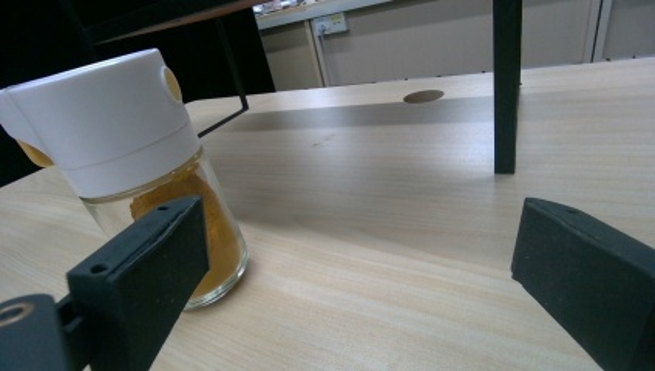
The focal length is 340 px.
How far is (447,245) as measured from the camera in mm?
199

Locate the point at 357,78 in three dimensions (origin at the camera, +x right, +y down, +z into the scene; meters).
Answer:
(0.146, -0.513, 1.603)

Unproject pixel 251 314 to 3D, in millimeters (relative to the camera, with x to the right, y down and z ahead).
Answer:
(-41, 70, 182)

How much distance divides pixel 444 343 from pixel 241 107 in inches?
21.91

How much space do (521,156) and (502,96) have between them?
0.246 feet

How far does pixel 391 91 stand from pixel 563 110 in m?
0.230

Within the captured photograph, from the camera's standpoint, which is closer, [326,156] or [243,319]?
[243,319]

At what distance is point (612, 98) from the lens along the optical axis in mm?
320

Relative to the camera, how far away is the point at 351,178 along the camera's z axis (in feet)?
0.967

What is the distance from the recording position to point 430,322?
155 mm

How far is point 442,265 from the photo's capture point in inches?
7.28

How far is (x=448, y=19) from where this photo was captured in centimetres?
126.9

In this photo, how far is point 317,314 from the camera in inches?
6.83

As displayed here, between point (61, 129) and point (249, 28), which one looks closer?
point (61, 129)

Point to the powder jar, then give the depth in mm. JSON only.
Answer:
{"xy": [136, 163], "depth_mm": 146}

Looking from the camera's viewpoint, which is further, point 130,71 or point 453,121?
point 453,121

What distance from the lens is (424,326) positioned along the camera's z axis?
154 millimetres

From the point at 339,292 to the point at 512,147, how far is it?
0.157m
